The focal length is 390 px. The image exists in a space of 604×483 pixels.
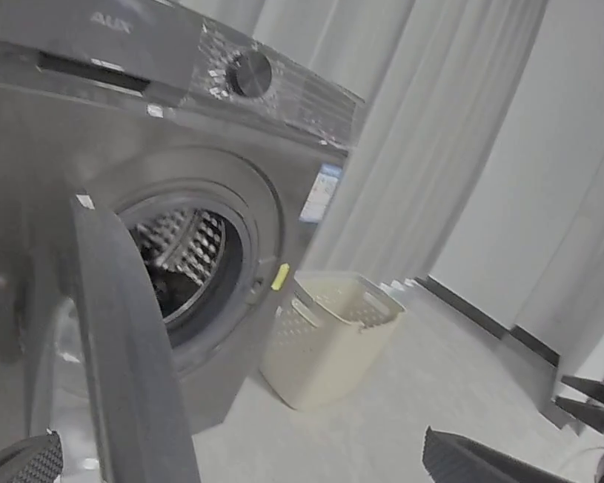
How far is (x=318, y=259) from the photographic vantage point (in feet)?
5.35

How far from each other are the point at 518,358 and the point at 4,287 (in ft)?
9.11

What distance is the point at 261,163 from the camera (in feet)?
1.82

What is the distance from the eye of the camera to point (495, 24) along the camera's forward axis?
177.8 centimetres

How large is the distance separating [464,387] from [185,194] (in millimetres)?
1700

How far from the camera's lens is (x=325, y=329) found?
101.7 cm

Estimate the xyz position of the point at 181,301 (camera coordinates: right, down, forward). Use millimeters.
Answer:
(-234, 118, 724)

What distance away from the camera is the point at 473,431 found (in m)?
1.40

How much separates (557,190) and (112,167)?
2.78 metres

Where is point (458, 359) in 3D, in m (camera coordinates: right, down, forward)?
(0.844, 0.619, 1.969)

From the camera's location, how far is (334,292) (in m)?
1.34

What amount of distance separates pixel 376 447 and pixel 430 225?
156.4cm

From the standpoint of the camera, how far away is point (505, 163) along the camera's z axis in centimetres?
252.8

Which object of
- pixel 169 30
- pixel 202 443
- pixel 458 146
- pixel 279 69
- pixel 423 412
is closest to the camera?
pixel 169 30

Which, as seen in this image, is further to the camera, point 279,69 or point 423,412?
point 423,412

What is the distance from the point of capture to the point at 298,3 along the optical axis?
945 mm

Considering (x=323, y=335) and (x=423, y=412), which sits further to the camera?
(x=423, y=412)

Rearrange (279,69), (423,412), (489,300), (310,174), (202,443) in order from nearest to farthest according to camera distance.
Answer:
1. (279,69)
2. (310,174)
3. (202,443)
4. (423,412)
5. (489,300)

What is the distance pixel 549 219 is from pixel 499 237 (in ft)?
1.18

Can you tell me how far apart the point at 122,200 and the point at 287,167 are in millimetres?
265

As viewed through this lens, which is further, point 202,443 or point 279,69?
point 202,443

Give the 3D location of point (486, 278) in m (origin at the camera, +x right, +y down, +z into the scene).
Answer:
(1.339, 0.265, 2.697)

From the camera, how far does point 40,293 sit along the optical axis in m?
0.36
